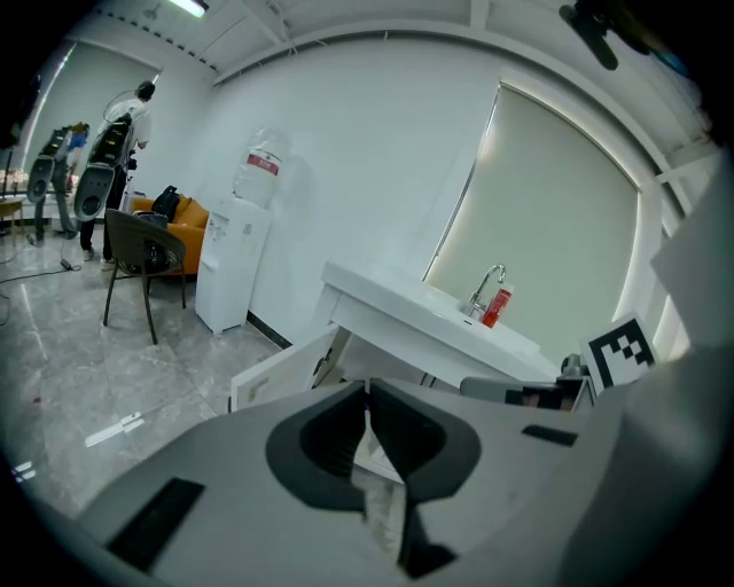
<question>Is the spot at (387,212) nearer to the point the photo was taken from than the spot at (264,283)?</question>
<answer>yep</answer>
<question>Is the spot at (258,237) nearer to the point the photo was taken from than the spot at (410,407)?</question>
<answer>nope</answer>
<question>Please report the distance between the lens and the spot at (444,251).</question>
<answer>94.6 centimetres</answer>
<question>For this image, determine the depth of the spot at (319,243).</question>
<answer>98.4 centimetres</answer>
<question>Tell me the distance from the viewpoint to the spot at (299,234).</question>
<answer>100.8 centimetres</answer>
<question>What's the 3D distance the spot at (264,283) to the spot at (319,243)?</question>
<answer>51.8 centimetres</answer>
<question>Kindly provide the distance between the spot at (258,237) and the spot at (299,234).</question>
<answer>28.6 centimetres</answer>
